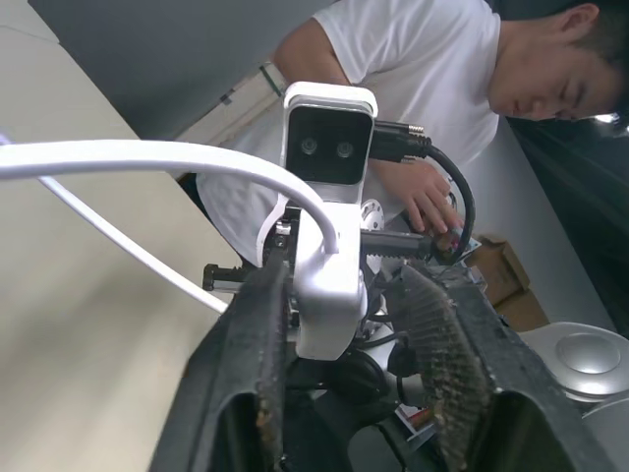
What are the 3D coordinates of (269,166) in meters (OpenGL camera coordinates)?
(-0.009, 0.014, -0.078)

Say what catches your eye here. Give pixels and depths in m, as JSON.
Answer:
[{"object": "white shirt", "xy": [413, 69], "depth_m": 0.664}]

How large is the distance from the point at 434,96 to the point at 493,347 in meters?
0.711

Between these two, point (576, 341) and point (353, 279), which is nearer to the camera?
point (353, 279)

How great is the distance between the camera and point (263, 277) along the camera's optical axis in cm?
8.0

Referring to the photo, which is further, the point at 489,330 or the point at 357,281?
the point at 357,281

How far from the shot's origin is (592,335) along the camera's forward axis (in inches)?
11.31

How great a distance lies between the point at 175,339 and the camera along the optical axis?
330mm

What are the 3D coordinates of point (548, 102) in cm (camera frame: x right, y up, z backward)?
(39.3, 22.7, -64.2)

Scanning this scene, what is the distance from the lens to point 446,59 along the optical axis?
25.93 inches

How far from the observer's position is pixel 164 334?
1.055ft

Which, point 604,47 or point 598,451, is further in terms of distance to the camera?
point 604,47

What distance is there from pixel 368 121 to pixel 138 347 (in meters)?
0.243

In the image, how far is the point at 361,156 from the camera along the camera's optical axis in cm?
15.6

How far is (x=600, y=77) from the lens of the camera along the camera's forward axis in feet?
1.918

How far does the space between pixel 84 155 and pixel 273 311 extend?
39mm

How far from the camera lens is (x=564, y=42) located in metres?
0.598

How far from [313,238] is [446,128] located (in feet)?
2.330
